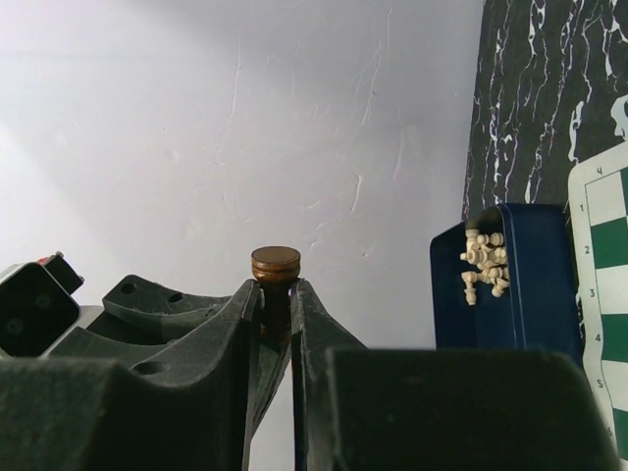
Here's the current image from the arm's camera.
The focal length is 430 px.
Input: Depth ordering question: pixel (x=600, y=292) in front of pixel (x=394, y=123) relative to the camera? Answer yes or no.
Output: yes
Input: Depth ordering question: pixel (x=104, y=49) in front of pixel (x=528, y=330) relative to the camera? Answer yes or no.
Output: no
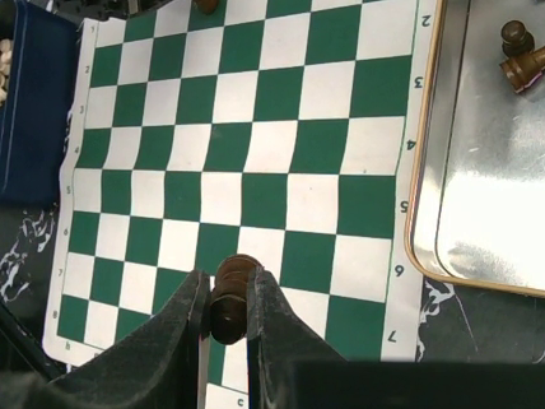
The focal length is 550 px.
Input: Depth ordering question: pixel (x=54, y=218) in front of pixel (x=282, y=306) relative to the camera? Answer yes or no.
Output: no
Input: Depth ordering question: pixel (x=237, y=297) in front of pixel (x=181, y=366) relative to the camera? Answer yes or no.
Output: no
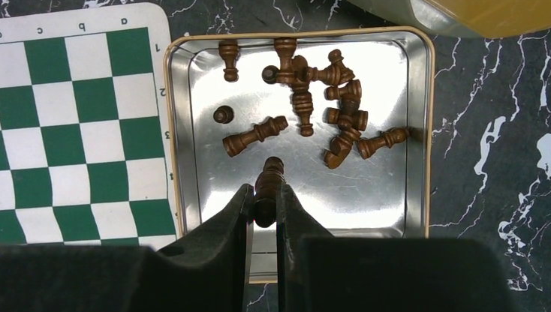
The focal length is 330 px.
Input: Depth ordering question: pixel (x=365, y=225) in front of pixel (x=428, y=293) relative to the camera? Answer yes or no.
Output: no
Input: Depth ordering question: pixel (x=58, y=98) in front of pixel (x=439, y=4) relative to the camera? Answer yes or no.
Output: no
